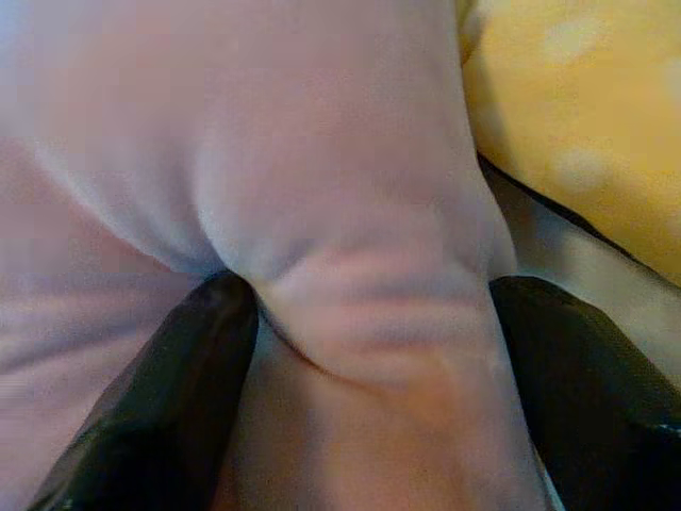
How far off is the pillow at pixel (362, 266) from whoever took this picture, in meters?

approximately 0.079 m

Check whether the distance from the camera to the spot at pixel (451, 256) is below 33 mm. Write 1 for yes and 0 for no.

0

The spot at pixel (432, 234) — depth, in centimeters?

approximately 8.1 cm

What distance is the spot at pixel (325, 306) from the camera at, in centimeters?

approximately 8.3 cm

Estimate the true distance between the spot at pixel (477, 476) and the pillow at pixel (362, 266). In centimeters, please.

approximately 4.1 cm

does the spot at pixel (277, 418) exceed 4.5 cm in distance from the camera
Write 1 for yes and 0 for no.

1

